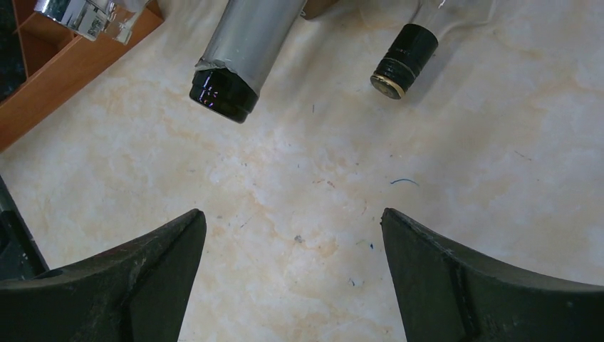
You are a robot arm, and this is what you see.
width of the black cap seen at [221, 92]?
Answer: 1.8 centimeters, roughly.
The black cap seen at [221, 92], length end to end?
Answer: 2.8 centimeters.
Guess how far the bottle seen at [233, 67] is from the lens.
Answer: 12.6 centimeters or so.
